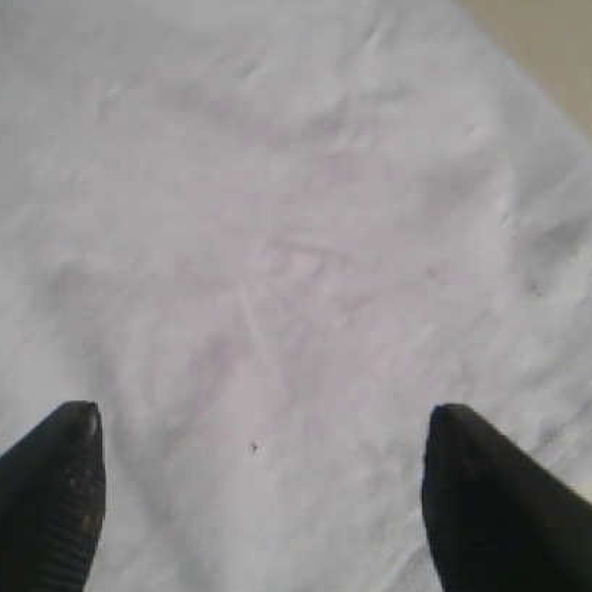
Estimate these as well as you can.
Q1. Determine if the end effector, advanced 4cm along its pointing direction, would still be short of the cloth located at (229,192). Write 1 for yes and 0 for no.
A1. 1

